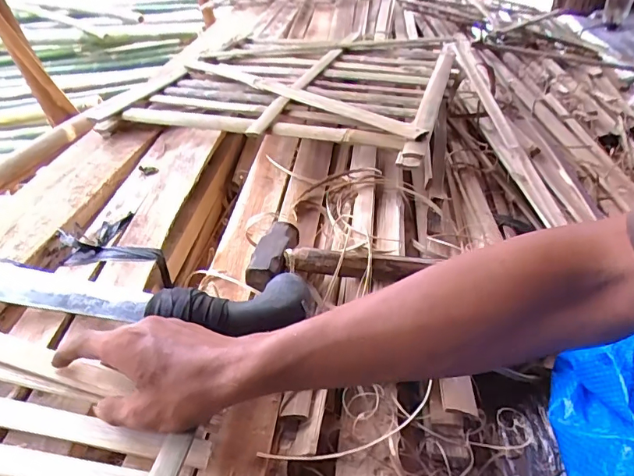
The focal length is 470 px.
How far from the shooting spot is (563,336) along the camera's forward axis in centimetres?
27.7

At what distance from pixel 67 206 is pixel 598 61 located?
1.18 meters

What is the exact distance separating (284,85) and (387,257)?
41.6cm

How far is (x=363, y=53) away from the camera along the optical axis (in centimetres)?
88.6

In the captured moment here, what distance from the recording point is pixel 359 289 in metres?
0.46

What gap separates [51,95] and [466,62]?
31.02 inches

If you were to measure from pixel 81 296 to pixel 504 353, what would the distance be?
0.35 metres

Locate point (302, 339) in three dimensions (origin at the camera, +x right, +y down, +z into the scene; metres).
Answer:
(-0.009, 0.064, 0.295)

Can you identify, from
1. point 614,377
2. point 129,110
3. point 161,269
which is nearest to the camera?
point 614,377

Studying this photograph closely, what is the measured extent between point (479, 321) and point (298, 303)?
0.563 feet

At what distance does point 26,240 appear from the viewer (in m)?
0.50

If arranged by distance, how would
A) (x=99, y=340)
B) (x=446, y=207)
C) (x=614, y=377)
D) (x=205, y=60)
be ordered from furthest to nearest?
(x=205, y=60) > (x=446, y=207) > (x=614, y=377) > (x=99, y=340)

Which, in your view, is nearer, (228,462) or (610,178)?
(228,462)

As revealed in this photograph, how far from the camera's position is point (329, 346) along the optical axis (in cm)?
29.2

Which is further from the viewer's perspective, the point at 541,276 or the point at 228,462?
the point at 228,462

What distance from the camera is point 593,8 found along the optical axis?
1.38 meters

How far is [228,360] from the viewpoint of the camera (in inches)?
11.90

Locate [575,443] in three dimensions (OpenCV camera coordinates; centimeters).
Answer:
(19.9, 15.9, 36.0)

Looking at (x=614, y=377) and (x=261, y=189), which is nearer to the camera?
(x=614, y=377)

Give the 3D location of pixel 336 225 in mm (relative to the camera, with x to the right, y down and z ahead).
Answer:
(22, -14, 522)

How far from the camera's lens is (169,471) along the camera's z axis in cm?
29.2

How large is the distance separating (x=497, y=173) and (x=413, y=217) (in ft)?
0.61

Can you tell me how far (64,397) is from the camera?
354 mm
